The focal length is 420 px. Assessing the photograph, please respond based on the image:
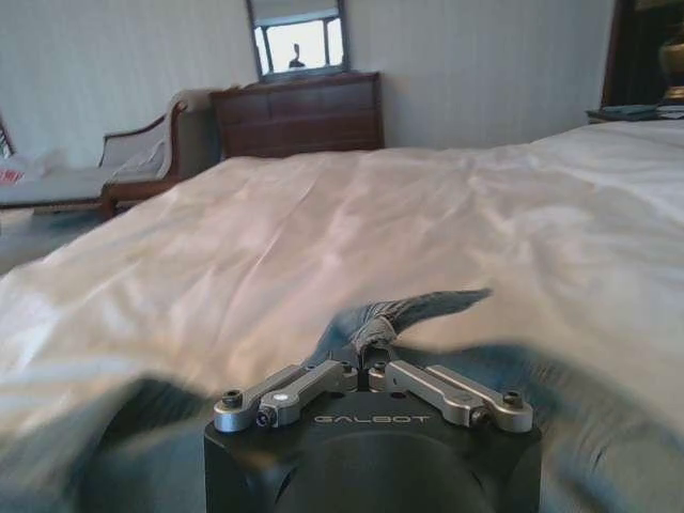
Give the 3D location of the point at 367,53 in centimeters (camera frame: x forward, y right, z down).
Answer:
(307.6, 22.1, -151.0)

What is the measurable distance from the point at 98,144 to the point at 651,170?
155.82 inches

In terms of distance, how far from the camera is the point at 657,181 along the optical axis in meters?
0.675

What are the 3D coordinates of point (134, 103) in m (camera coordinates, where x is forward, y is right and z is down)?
(3.408, -1.664, -1.275)

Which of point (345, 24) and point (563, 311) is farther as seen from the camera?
point (345, 24)

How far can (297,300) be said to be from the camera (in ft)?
1.690

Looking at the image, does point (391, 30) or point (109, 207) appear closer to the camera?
point (109, 207)

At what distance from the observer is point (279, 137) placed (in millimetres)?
2912

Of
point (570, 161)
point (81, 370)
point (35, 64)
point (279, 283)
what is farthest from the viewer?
point (35, 64)

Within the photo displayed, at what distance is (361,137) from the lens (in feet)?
9.329

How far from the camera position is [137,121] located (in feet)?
11.369

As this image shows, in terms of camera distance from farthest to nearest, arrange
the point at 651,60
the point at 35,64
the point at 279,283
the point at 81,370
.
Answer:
the point at 35,64 > the point at 651,60 > the point at 279,283 > the point at 81,370

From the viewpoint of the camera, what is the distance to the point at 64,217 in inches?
143.68

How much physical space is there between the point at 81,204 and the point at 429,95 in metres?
2.688

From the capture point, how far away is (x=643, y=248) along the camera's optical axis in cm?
51.2

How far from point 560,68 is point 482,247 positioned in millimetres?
3047

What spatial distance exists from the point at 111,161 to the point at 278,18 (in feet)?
5.901

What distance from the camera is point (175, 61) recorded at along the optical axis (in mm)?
3242

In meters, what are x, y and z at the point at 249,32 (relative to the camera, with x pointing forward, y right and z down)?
(3.098, -0.652, -1.683)

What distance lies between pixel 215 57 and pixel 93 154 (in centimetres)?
141.9

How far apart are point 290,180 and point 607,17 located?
2965 millimetres

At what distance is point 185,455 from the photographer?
0.262 metres

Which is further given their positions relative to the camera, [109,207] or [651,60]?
[651,60]
